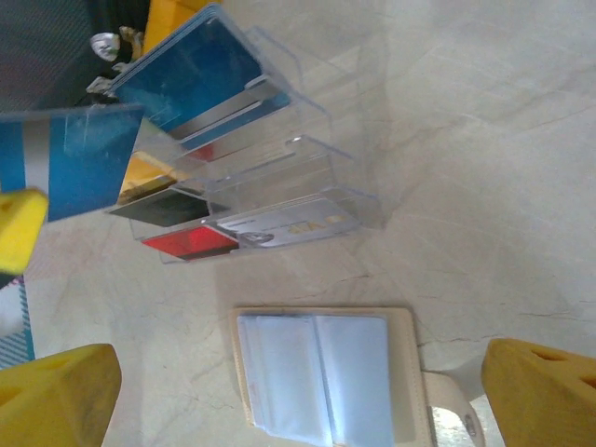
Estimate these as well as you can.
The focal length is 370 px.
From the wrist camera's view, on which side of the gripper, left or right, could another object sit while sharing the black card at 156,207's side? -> left
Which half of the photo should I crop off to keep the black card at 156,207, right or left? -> right
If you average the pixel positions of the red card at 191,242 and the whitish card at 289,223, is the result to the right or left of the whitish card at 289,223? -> left
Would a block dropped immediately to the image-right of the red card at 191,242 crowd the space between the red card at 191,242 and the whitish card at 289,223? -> yes
